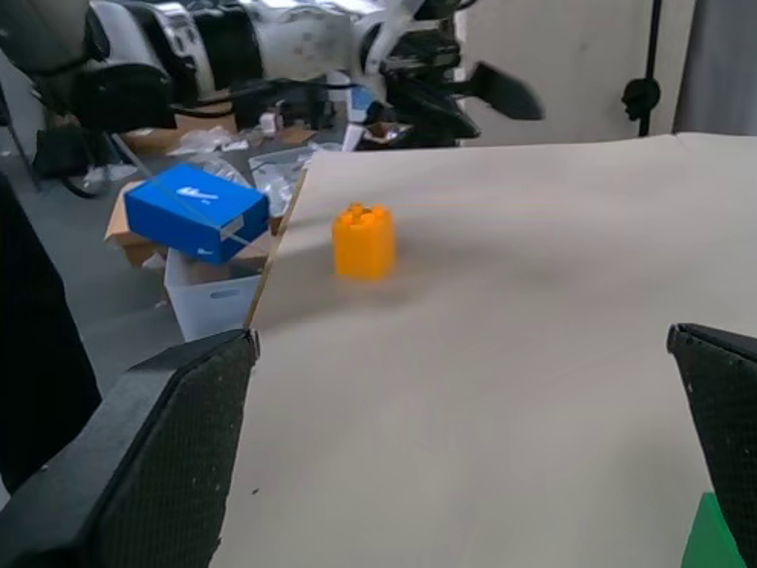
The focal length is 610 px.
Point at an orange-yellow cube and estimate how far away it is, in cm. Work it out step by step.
Position in the image: (364, 244)
Opposite edges: (363, 205), (363, 279)
Apparent span = 279 - 205 = 74 px
Physical span ~ 4.8 cm
Distance = focal length * physical span / apparent span = 610 * 4.8 / 74 = 39.6 cm
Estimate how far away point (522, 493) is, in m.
0.243
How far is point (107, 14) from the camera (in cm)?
36.3
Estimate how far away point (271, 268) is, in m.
0.423
